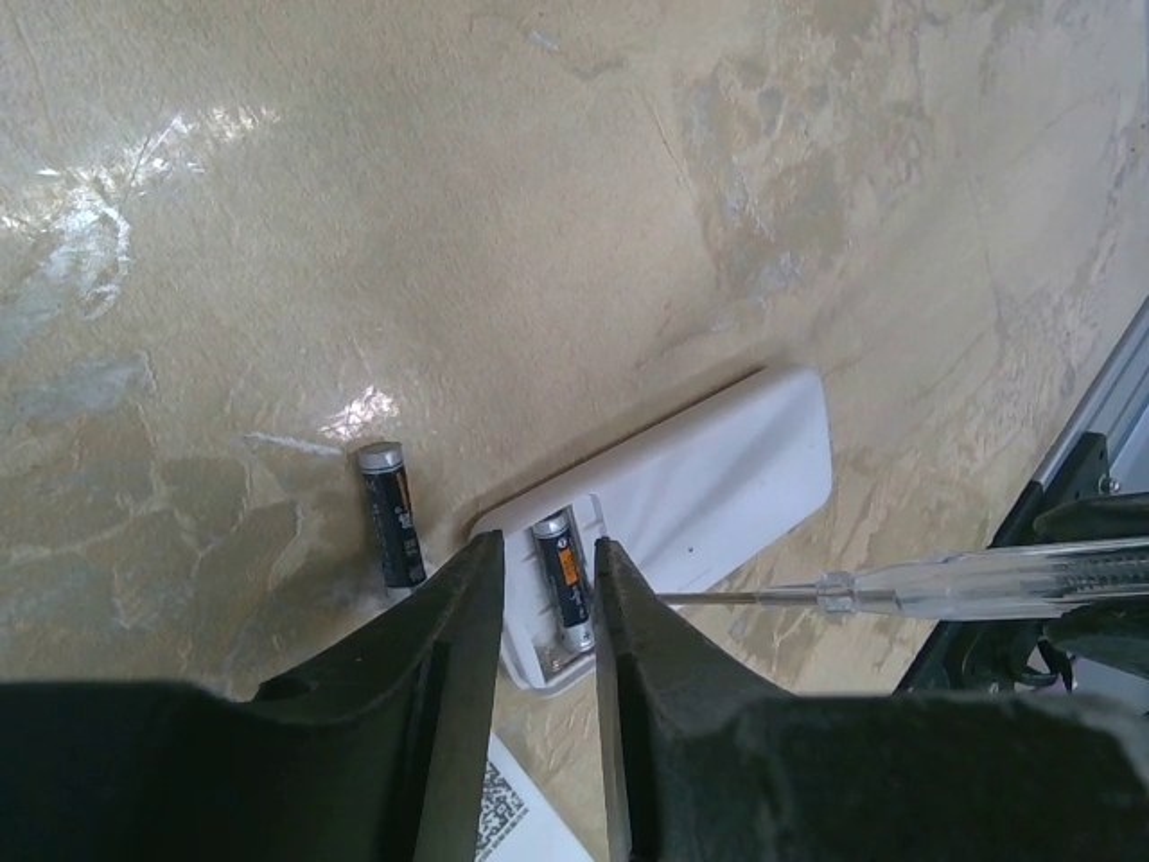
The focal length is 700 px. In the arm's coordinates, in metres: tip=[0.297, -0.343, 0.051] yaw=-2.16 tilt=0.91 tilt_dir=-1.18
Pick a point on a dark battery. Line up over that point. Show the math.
Dark battery: pixel (552, 530)
Spot straight below the gripper: (463, 515)
Offset right in the image: about 0.020 m
Offset up in the image: about -0.005 m
Image right, in the arm's axes = (cos(yaw), sin(yaw)) = (cos(-2.16), sin(-2.16)) = (-0.556, -0.831)
Image up, in the arm's axes = (-sin(yaw), cos(yaw)) = (0.831, -0.556)
Move = offset right * image right + offset up * image up = 0.020 * (-0.556, -0.831) + (-0.005) * (0.831, -0.556) = (-0.015, -0.014) m
Goal = tip + move = (0.297, -0.343) + (-0.015, -0.014) = (0.282, -0.357) m
Distance to move = sqrt((-0.015)^2 + (-0.014)^2) = 0.021 m
Already lined up (within 0.02 m)? 0.021 >= 0.02, so no
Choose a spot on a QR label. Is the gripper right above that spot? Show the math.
QR label: pixel (499, 812)
Spot straight below the gripper: (463, 515)
Offset right in the image: about -0.001 m
Offset up in the image: about -0.073 m
Image right, in the arm's axes = (cos(yaw), sin(yaw)) = (cos(-2.16), sin(-2.16)) = (-0.556, -0.831)
Image up, in the arm's axes = (-sin(yaw), cos(yaw)) = (0.831, -0.556)
Move = offset right * image right + offset up * image up = -0.001 * (-0.556, -0.831) + (-0.073) * (0.831, -0.556) = (-0.060, 0.041) m
Goal = tip + move = (0.297, -0.343) + (-0.060, 0.041) = (0.237, -0.302) m
Distance to move = sqrt((-0.060)^2 + 0.041^2) = 0.073 m
Lined up (within 0.02 m)? 0.073 >= 0.02, so no
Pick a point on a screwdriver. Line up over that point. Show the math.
Screwdriver: pixel (1038, 582)
Spot straight below the gripper: (463, 515)
Offset right in the image: about 0.057 m
Offset up in the image: about 0.002 m
Image right, in the arm's axes = (cos(yaw), sin(yaw)) = (cos(-2.16), sin(-2.16)) = (-0.556, -0.831)
Image up, in the arm's axes = (-sin(yaw), cos(yaw)) = (0.831, -0.556)
Move = offset right * image right + offset up * image up = 0.057 * (-0.556, -0.831) + 0.002 * (0.831, -0.556) = (-0.030, -0.048) m
Goal = tip + move = (0.297, -0.343) + (-0.030, -0.048) = (0.267, -0.391) m
Distance to move = sqrt((-0.030)^2 + (-0.048)^2) = 0.057 m
Already lined up (within 0.02 m)? 0.057 >= 0.02, so no
